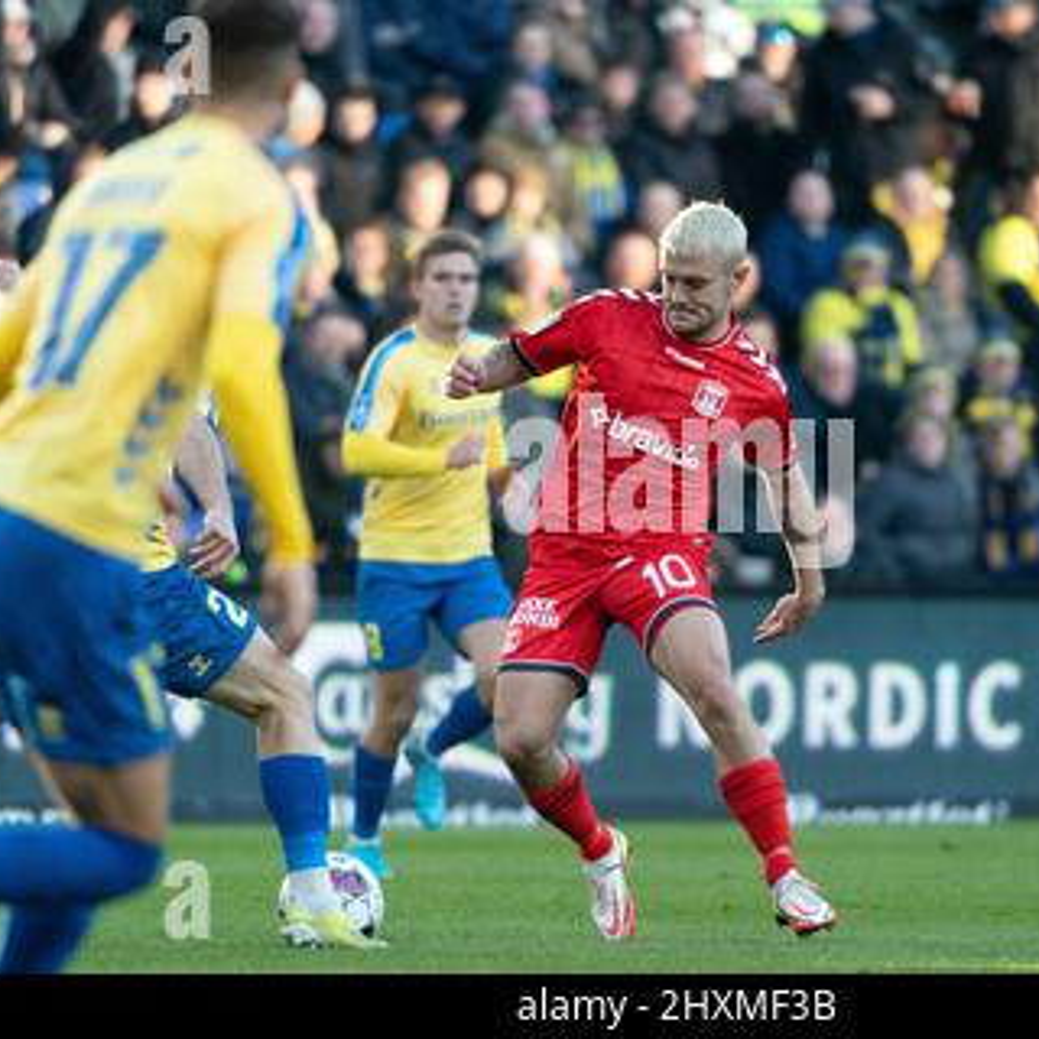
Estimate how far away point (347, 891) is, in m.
11.750
